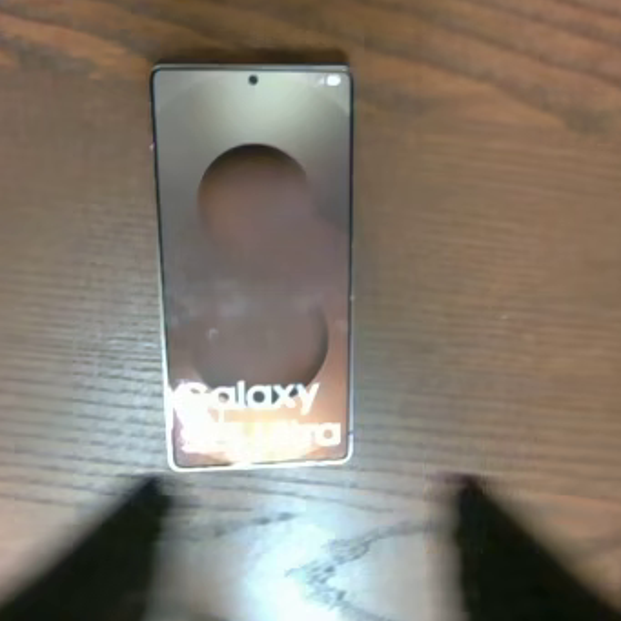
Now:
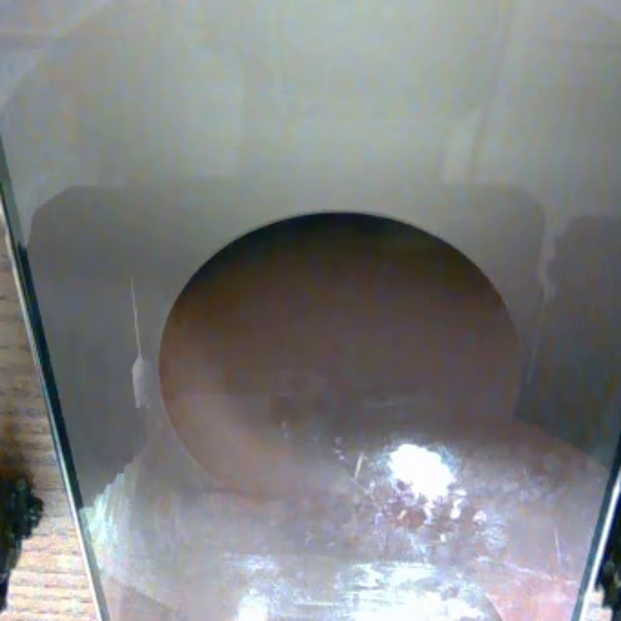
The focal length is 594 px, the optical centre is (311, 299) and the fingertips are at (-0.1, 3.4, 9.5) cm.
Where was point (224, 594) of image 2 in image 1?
[215, 300]
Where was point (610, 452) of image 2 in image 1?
[345, 233]
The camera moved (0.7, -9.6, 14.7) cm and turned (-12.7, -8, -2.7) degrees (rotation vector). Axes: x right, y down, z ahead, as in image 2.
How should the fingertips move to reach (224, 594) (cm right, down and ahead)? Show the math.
In image 1: (215, 300)
Lens distortion: small
Without the rotation = (215, 300) rotated by (12.7, 8, 2.7) degrees = (301, 164)
Disparity in y = 164 - 594 = -430 px
Pixels from centre = 164 - 299 = -135 px
Depth = (focal length × move down - pixels from centre × move ahead) / disparity = (594 × (-9.6) - (-135) × 14.7) / (-430) = (-5702.4 - (-1984.5)) / (-430) = -3717.9 / (-430) = 8.6 cm
Right of the camera = (x - centre x) × depth / focal length = (224 - 311) × 8.6 / 594 = -1.3 cm
Down from the camera = (y - centre y) × depth / focal length = (594 - 299) × 8.6 / 594 = 4.3 cm
From the fingertips = (right, down, depth) - fingertips = (-1.3, 4.3, 8.6) - (-0.1, 3.4, 9.5) = (-1.2, 0.9, -0.9) cm
Between the fingers? yes
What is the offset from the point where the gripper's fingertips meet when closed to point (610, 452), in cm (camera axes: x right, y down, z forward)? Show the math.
In image 1: (345, 233)
Lens distortion: small
Without the rotation = (345, 233) rotated by (12.7, 8, 2.7) degrees = (440, 95)
Disparity in y = 95 - 452 = -357 px
Pixels from centre = 95 - 299 = -204 px
Depth = (focal length × move down - pixels from centre × move ahead) / disparity = (594 × (-9.6) - (-204) × 14.7) / (-357) = (-5702.4 - (-2998.8)) / (-357) = -2703.6 / (-357) = 7.6 cm
Right of the camera = (x - centre x) × depth / focal length = (610 - 311) × 7.6 / 594 = 3.8 cm
Down from the camera = (y - centre y) × depth / focal length = (452 - 299) × 7.6 / 594 = 2.0 cm
From the fingertips = (right, down, depth) - fingertips = (3.8, 2.0, 7.6) - (-0.1, 3.4, 9.5) = (3.9, -1.4, -1.9) cm
Between the fingers? no
